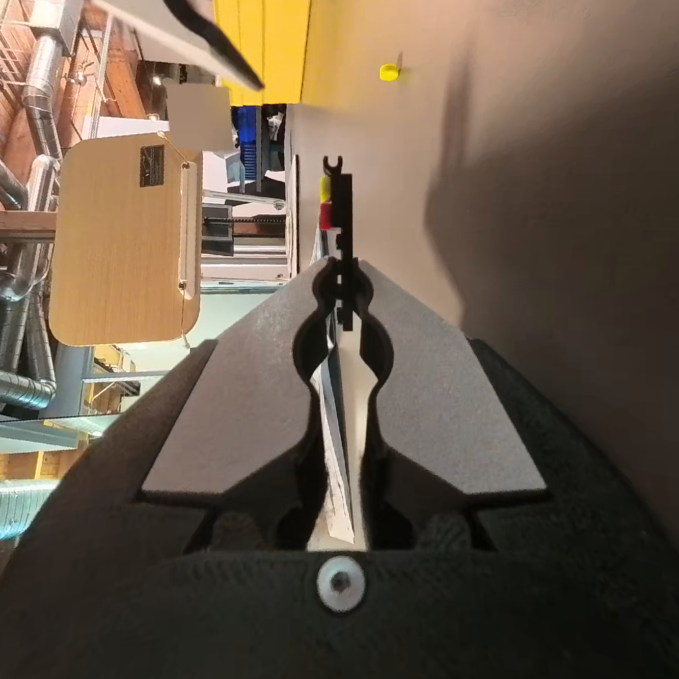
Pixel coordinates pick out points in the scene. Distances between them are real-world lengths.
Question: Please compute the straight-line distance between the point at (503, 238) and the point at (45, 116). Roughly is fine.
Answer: 499 cm

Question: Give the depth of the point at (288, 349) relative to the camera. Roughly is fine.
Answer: 9 cm

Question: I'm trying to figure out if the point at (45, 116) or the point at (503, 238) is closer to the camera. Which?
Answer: the point at (503, 238)

